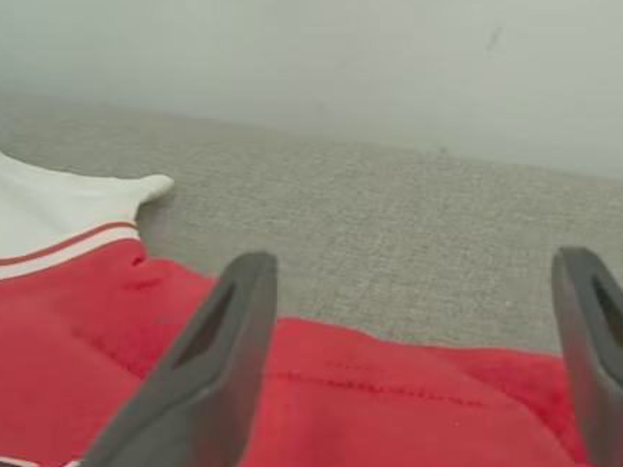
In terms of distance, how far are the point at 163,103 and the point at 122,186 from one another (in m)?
0.23

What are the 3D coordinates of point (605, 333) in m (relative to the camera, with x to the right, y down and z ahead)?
(0.038, 0.013, 0.087)

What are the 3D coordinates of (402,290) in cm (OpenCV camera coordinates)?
(3.4, 2.2, 26.5)

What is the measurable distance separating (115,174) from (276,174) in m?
0.07

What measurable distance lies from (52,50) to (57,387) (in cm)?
37.7

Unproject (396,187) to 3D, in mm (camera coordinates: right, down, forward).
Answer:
(39, -21, 323)

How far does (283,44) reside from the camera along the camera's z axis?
468 millimetres

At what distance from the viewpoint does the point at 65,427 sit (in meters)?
0.22

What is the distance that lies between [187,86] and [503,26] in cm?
23.2

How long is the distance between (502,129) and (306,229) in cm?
20.3

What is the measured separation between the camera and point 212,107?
0.52 meters

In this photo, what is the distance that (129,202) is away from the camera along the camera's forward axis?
1.015 feet

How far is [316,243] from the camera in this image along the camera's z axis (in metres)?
0.29

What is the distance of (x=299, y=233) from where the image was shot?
298 millimetres

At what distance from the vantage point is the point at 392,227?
299mm

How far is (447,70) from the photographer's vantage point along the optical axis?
436 millimetres

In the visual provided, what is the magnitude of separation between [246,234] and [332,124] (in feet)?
0.70

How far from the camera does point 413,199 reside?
1.032ft
